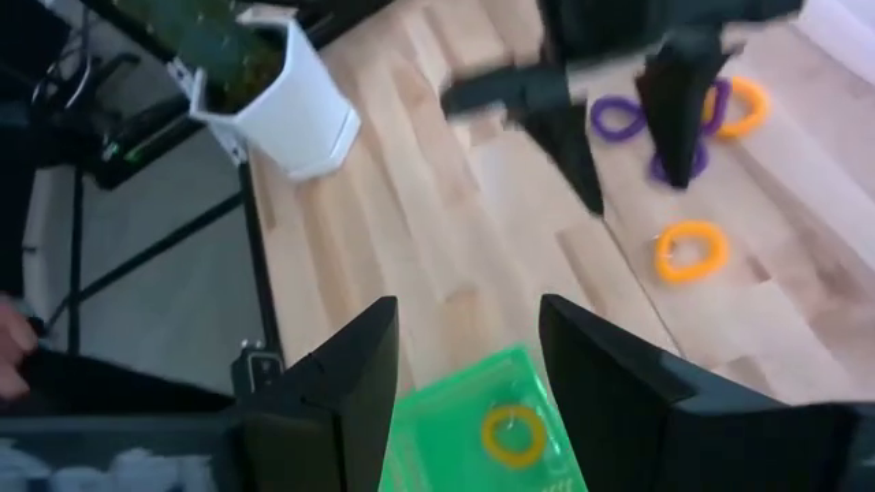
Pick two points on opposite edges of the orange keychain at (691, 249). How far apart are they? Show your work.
Physical size ~ 5.0 cm
Edge pixels: (691, 222), (691, 280)
Size in the image = 280 - 222 = 58 px
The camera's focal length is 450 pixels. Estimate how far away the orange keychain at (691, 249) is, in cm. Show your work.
Depth = focal length * physical size / size in the image = 450 * 5.0 / 58 = 38.8 cm
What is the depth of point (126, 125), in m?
0.730
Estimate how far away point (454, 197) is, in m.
0.474
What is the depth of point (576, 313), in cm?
9.4
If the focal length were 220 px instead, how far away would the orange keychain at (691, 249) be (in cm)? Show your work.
Depth = focal length * physical size / size in the image = 220 * 5.0 / 58 = 19.0 cm
